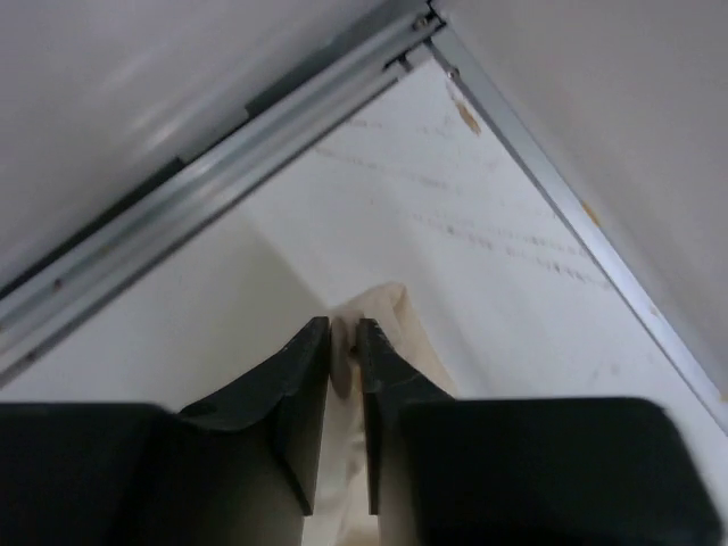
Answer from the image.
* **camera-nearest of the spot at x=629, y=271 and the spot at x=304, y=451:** the spot at x=304, y=451
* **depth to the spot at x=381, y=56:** 349mm
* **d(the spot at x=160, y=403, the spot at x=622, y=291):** 376mm
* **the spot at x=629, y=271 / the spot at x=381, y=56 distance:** 276mm
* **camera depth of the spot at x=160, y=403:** 302mm
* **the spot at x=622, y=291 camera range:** 379mm
